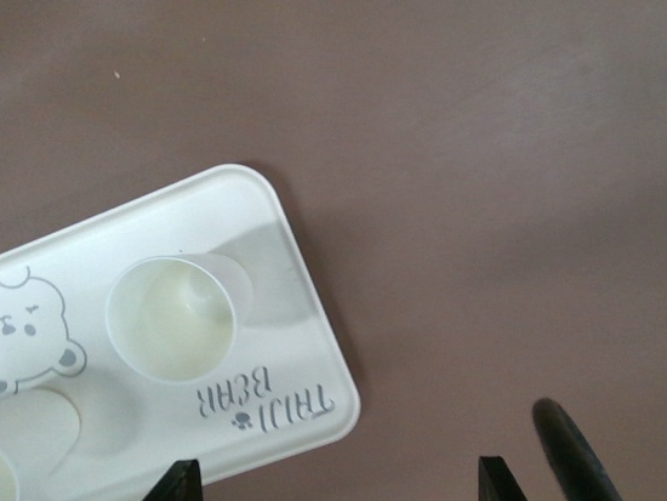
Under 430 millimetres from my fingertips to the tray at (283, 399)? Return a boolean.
True

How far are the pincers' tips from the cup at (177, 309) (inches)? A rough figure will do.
9 inches

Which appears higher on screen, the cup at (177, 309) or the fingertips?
The cup at (177, 309)

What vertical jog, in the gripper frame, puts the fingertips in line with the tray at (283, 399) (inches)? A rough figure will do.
Down 2 inches

